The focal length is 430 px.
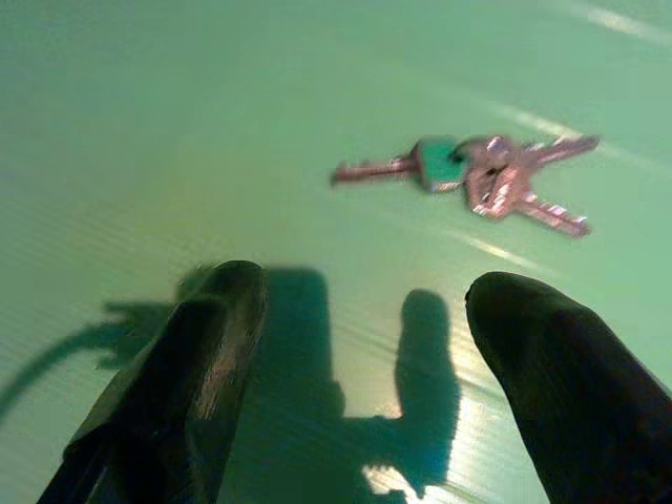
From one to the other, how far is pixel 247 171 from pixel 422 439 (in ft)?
0.320

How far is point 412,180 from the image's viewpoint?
14.1 centimetres

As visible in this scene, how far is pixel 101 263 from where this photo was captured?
13.1 centimetres

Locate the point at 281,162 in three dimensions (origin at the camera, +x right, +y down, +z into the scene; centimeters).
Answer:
(-1.9, -3.0, 14.0)

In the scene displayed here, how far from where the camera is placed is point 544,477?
0.076 metres

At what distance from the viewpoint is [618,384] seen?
0.197 ft

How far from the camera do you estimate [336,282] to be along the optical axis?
0.432 ft

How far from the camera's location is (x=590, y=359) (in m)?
0.064

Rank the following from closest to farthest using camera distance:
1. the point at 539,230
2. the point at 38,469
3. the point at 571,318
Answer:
the point at 571,318 → the point at 38,469 → the point at 539,230

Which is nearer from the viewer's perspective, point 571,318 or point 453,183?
point 571,318

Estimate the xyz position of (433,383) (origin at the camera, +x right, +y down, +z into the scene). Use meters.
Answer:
(0.027, 0.038, 0.125)

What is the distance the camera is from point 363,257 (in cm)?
13.4

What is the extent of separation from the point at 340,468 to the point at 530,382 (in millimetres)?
62

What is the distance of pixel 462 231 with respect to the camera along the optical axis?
0.451ft

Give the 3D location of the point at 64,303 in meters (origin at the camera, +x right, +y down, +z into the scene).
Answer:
(-0.082, 0.015, 0.128)

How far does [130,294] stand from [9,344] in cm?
3.6

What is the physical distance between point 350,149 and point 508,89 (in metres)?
0.060

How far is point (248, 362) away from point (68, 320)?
0.231 feet

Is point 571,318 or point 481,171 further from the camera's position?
point 481,171

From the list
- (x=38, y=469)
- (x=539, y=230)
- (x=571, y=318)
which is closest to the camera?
(x=571, y=318)

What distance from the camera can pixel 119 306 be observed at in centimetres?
12.8
